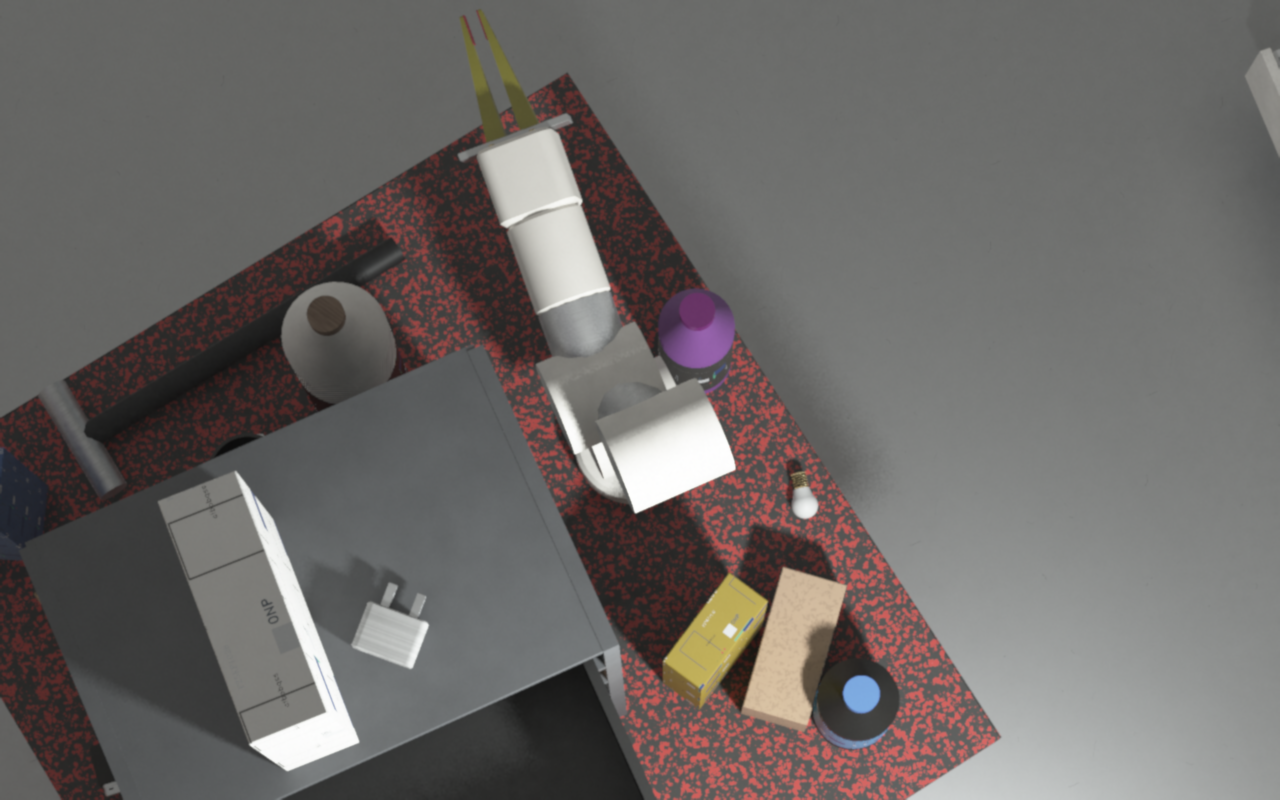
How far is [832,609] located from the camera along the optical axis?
2803 mm

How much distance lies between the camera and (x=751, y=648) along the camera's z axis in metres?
2.862

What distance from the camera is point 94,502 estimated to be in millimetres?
2891

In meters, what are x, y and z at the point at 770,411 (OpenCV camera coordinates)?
(0.116, 0.010, 2.902)

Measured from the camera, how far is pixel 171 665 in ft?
7.670

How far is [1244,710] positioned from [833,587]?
3.185ft

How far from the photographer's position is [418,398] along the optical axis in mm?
2374

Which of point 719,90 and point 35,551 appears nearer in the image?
point 35,551

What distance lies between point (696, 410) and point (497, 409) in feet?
0.619

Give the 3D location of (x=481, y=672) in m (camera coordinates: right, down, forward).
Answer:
(-0.114, 0.195, 2.335)

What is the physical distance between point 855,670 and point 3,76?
1.500 m

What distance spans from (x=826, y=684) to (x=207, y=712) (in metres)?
0.627

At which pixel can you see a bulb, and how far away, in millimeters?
[803,497], 2865 millimeters

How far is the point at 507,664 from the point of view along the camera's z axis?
2.336m

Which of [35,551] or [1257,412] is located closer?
[35,551]

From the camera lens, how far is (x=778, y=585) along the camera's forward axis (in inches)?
110.51

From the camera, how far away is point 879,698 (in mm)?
2729

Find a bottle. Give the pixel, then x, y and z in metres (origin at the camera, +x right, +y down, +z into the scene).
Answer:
[855, 704], at (0.179, 0.253, 2.708)

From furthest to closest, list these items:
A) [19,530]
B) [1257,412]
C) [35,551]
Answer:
[1257,412] > [19,530] > [35,551]
